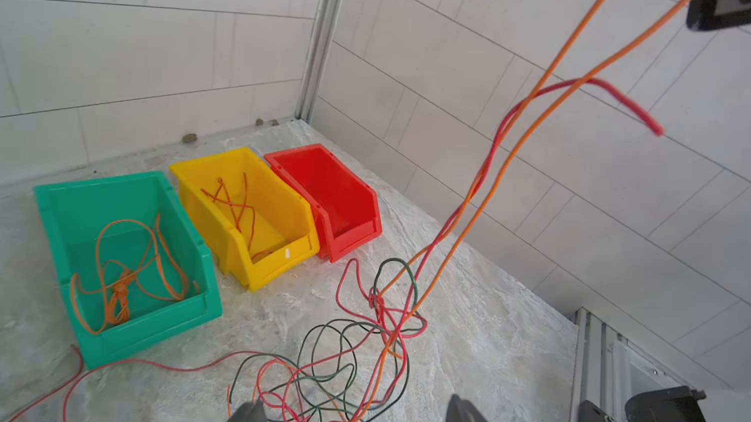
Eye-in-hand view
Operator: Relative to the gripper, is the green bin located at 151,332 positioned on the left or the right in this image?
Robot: left
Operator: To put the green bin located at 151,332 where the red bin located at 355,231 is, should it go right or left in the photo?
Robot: right
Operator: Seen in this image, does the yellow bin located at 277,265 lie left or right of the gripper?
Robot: left
